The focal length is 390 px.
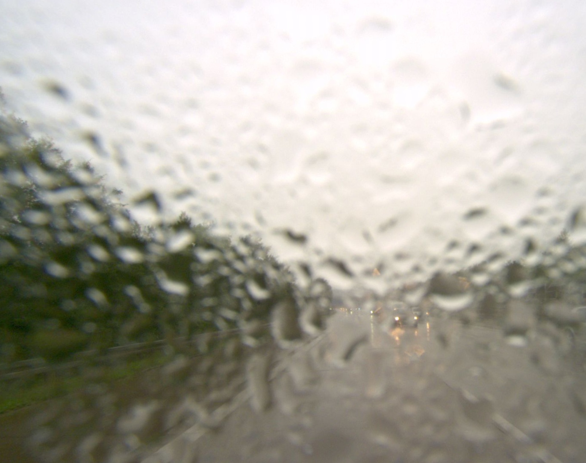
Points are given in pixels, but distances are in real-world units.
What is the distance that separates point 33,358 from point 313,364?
29.5 ft

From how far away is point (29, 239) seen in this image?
47.4 feet

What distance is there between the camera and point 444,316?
43093 mm

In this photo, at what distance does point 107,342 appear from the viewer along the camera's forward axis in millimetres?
15980

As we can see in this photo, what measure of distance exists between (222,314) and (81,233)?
17.0m

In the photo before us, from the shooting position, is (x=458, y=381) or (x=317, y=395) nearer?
(x=317, y=395)

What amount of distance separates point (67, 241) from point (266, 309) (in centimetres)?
3181

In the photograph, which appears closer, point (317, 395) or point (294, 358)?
point (317, 395)

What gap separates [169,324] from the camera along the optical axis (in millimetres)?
21140

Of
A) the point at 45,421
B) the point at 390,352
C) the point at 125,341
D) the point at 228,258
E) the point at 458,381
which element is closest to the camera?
the point at 45,421

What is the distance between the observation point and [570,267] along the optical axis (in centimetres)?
6285

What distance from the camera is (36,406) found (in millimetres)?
7600

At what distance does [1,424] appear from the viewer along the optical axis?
673cm

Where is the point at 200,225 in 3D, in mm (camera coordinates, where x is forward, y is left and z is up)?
(32765, 6821, 217)

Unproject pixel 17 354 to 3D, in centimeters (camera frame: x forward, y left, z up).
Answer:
(1377, 873, -409)

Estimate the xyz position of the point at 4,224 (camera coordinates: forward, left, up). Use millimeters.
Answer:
(16662, 10269, 1)

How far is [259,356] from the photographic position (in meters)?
14.5

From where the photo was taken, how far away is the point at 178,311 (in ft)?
73.3

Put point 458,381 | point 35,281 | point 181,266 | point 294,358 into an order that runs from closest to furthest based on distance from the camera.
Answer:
point 458,381 → point 294,358 → point 35,281 → point 181,266

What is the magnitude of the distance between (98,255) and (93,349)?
396 centimetres

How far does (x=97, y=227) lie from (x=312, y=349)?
379 inches

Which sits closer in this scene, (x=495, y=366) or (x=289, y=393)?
(x=289, y=393)

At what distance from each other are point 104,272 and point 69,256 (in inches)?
104
